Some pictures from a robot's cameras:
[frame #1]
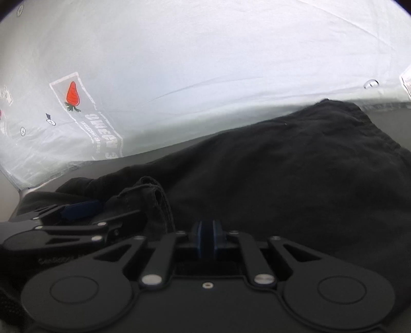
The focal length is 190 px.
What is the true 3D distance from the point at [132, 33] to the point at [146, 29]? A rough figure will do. 2cm
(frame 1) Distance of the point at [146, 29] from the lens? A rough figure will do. 19cm
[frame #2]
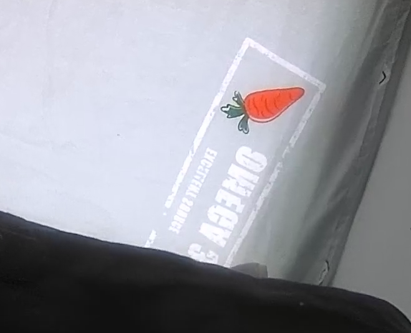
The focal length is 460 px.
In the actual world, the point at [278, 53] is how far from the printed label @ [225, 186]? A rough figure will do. 12cm
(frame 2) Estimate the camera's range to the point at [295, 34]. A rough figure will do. 36cm
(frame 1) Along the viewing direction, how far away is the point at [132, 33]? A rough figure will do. 19cm
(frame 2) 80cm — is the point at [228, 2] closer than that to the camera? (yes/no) Yes
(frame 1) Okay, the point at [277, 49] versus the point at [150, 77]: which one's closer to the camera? The point at [277, 49]
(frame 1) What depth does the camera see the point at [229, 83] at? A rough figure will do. 25cm
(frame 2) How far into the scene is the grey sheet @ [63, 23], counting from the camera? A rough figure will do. 35cm
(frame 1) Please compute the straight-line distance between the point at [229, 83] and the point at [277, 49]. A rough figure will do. 9cm
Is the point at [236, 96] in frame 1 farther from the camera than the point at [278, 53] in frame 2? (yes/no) No
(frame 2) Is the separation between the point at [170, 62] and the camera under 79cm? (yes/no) Yes
